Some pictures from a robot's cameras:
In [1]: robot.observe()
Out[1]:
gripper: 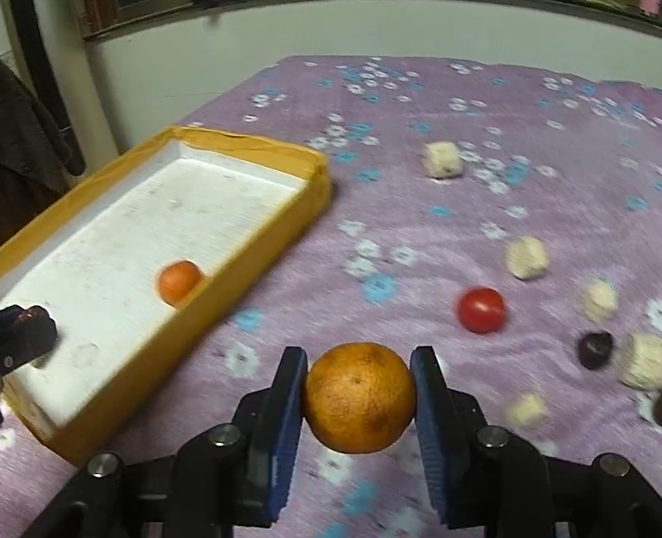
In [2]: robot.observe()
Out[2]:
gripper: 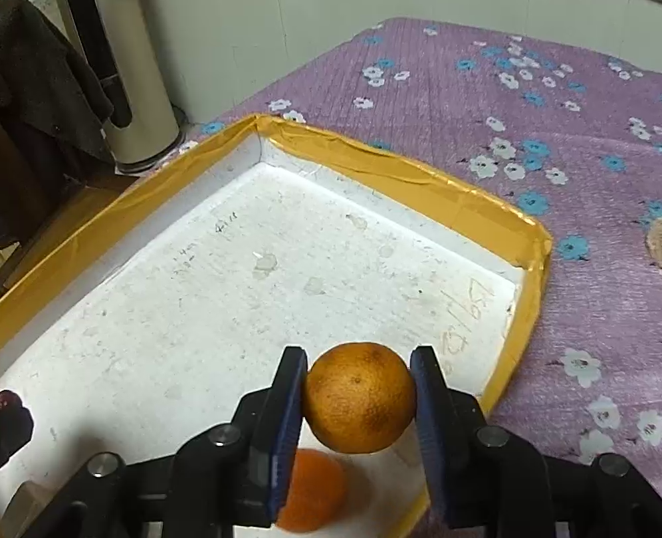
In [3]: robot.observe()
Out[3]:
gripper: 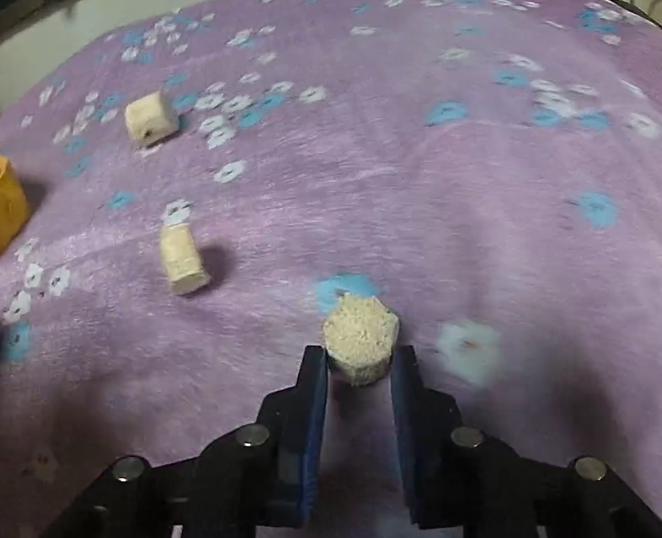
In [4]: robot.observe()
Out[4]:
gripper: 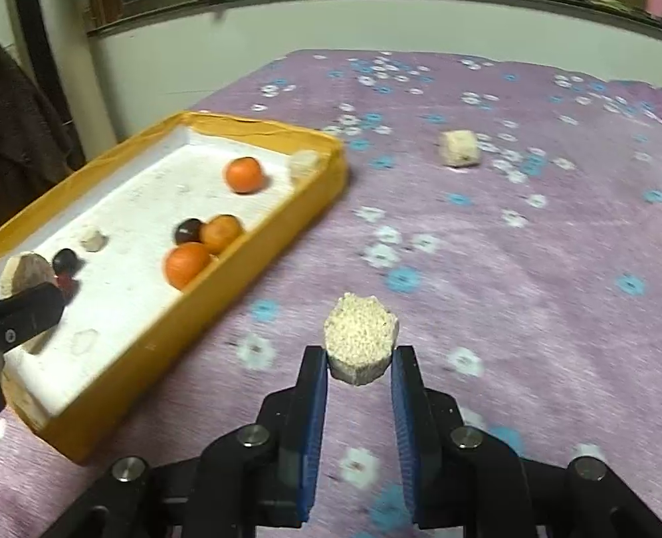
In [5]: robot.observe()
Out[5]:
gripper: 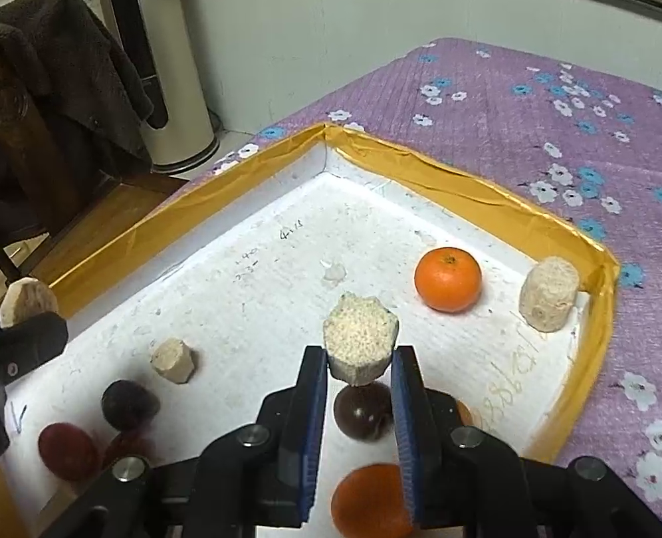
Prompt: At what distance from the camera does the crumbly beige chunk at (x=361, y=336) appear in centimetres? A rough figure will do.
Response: 12 cm

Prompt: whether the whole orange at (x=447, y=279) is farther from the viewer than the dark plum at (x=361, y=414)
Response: yes

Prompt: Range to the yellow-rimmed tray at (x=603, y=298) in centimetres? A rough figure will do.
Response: 16 cm

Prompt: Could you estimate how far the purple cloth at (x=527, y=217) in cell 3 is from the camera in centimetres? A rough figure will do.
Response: 15 cm

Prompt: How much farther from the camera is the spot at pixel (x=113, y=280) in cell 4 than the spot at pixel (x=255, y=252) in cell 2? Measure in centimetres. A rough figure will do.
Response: 4 cm

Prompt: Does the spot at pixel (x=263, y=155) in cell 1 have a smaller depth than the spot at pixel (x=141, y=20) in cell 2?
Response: yes

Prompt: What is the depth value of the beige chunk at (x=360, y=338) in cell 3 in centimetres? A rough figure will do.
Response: 12 cm

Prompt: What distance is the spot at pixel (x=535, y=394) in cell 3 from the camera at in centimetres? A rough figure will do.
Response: 11 cm

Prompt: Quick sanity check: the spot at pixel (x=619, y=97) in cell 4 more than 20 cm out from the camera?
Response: yes

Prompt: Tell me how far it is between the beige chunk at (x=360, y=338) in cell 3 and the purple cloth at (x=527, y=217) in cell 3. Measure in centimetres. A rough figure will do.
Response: 9 cm

